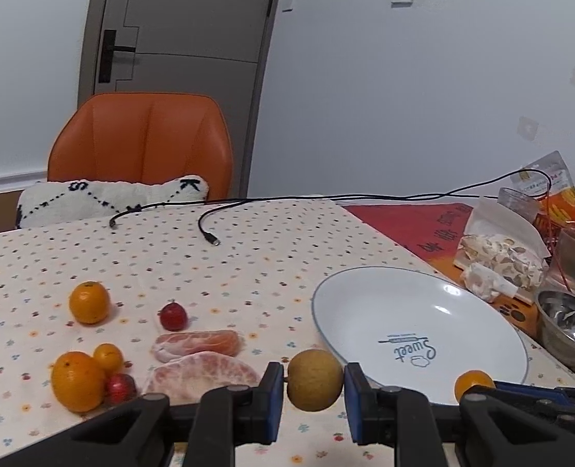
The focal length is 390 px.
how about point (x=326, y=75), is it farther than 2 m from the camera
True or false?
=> False.
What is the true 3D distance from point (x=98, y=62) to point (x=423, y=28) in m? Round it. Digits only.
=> 1.28
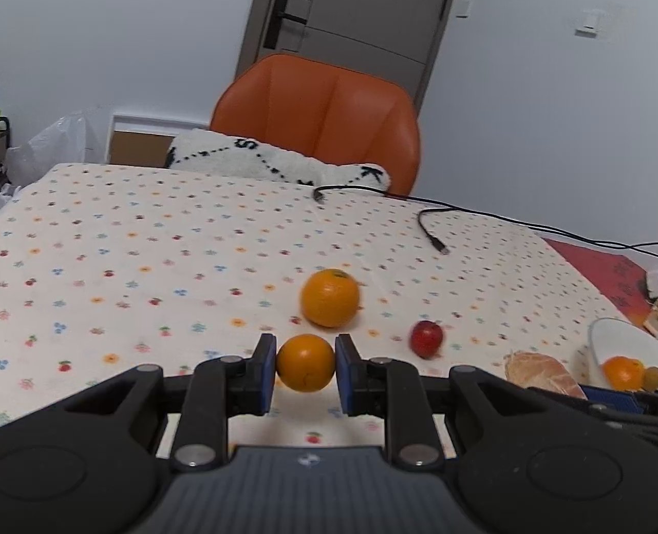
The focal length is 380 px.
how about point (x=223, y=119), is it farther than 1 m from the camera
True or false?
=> False.
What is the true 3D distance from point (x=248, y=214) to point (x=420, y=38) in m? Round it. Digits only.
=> 1.64
